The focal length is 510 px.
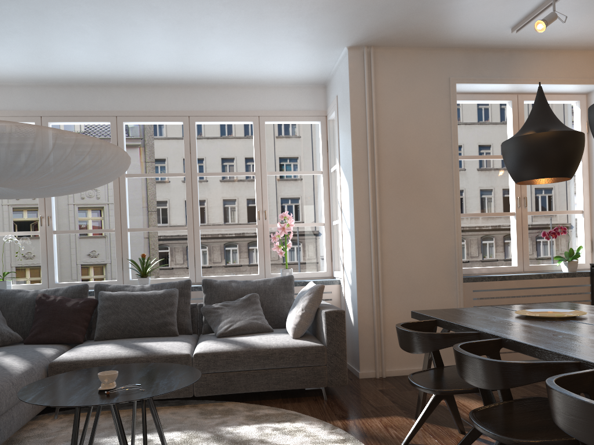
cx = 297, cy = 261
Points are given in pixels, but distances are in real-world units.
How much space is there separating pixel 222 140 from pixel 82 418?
191ft

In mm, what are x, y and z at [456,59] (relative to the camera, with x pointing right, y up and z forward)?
(1381, 1739, 4432)

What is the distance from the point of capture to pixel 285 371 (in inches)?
144

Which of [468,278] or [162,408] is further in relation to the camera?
[468,278]

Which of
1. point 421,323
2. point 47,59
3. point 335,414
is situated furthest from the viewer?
point 47,59

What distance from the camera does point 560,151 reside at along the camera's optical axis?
2.60 metres

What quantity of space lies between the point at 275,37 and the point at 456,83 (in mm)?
1606

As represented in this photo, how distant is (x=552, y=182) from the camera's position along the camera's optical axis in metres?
2.89

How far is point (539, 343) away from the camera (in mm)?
2005

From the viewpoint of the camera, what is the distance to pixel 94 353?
3.59m

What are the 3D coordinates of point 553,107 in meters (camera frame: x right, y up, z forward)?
(24.19, 14.52, 48.45)

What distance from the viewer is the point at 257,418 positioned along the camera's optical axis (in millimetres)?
3341

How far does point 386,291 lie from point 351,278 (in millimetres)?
322

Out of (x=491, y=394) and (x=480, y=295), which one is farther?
(x=480, y=295)

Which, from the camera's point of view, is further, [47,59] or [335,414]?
[47,59]

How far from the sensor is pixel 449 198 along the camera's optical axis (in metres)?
4.43

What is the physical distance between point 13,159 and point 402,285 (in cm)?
312

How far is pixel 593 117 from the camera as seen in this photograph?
2.13 m

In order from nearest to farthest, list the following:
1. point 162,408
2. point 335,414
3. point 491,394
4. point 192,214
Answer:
point 491,394
point 335,414
point 162,408
point 192,214

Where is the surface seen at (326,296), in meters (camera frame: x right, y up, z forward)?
(0.29, -0.35, 4.93)

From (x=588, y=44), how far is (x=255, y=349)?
152 inches

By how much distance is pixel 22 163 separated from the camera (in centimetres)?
222

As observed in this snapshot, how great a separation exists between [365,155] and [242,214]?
5527cm
